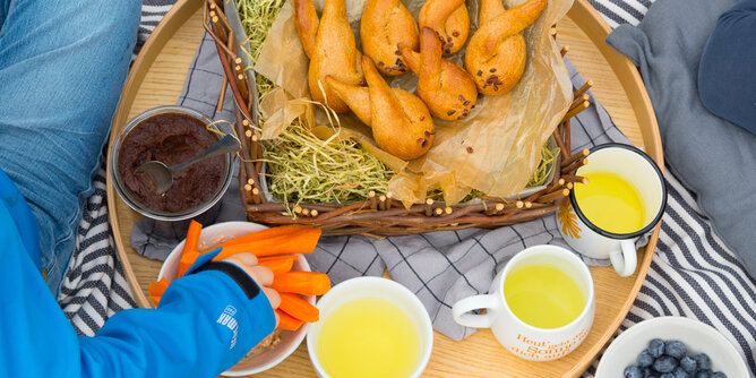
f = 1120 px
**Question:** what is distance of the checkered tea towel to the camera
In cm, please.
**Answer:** 101.4

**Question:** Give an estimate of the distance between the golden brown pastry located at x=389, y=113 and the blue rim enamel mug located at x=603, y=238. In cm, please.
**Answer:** 21.3

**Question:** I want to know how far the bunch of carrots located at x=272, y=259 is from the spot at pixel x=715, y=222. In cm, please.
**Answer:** 43.1

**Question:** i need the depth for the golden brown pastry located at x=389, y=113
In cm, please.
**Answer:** 94.1

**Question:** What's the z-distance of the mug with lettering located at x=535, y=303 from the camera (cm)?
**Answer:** 97.3

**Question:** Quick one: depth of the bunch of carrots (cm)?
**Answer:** 95.3

